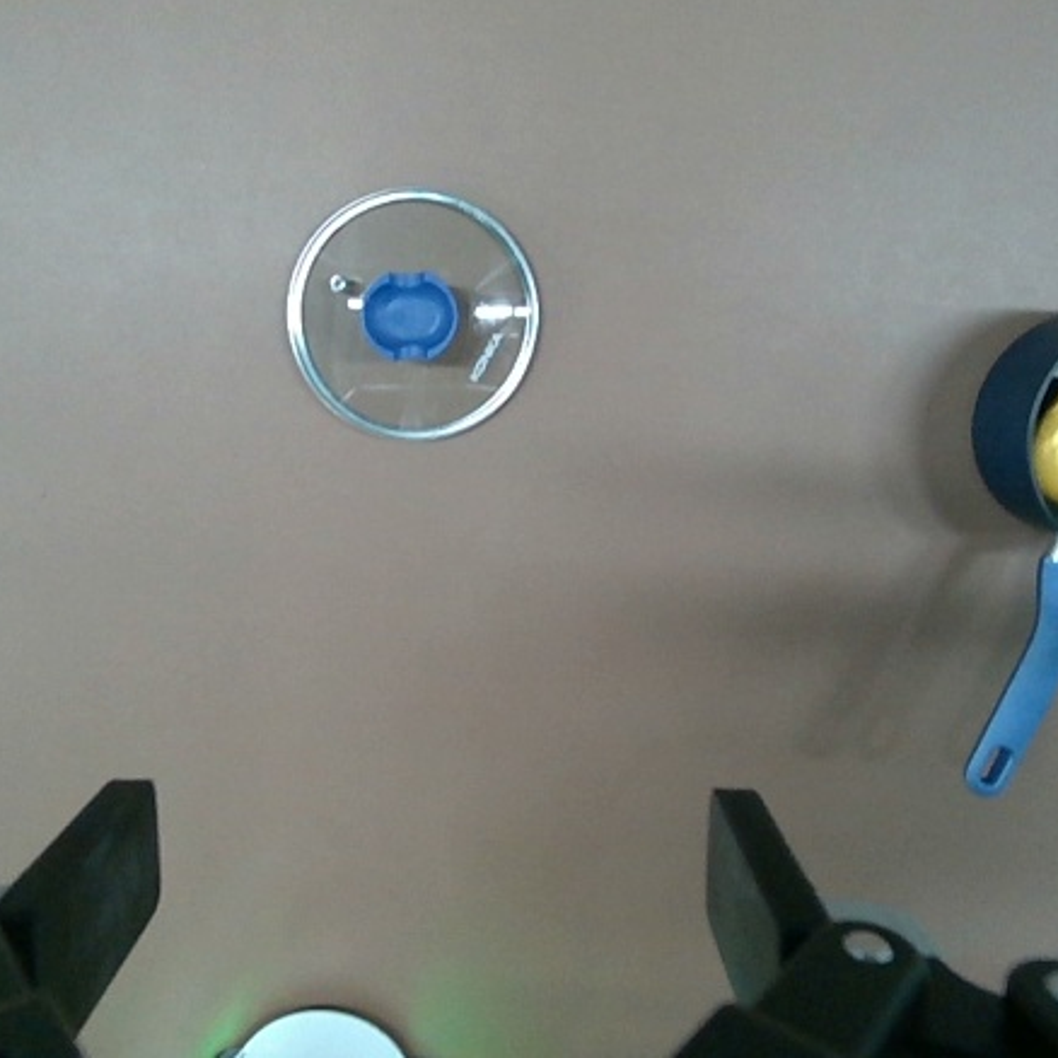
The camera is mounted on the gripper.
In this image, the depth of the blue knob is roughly 23.3 inches.
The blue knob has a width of 2.4 inches.
